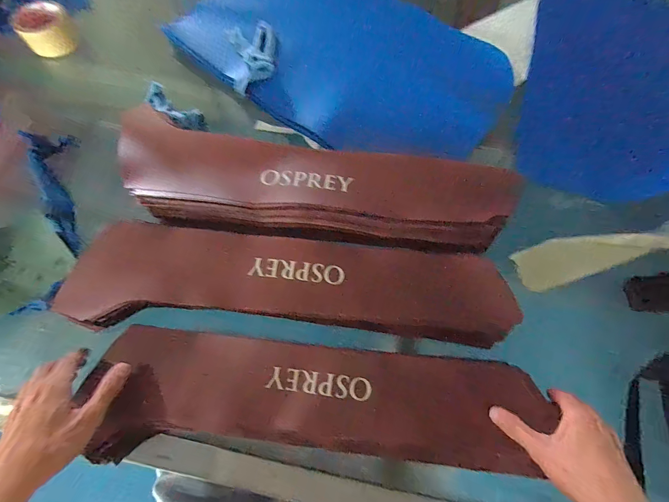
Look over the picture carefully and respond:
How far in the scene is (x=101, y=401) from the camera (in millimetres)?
343

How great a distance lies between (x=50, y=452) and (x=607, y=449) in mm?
528

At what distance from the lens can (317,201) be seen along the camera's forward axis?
485 millimetres

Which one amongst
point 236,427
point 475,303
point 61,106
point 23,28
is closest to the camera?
point 236,427

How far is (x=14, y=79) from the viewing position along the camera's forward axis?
630mm

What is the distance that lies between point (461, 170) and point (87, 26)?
86.4cm

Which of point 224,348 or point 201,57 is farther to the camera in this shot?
point 201,57

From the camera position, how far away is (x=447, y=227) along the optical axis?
45.1 cm

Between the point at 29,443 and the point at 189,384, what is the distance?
0.142 m

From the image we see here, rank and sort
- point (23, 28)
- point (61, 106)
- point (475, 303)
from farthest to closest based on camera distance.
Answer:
point (61, 106) → point (23, 28) → point (475, 303)

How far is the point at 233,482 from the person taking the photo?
15.98 inches

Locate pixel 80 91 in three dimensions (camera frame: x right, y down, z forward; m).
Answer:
(-0.592, -0.371, 0.751)

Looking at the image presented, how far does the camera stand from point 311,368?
393mm

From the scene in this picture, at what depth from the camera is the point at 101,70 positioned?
2.515 ft

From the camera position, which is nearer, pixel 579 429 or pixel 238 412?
pixel 579 429

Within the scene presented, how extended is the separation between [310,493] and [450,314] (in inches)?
12.26

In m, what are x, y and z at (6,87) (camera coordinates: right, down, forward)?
(-0.641, -0.320, 0.629)

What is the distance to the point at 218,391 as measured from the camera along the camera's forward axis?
0.395 meters

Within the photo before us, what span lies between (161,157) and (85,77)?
1.738 feet

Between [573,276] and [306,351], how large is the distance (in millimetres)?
411

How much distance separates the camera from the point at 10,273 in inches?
18.58

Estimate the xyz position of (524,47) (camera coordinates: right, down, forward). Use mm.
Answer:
(393, -420, 664)

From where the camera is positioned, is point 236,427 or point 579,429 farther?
point 236,427
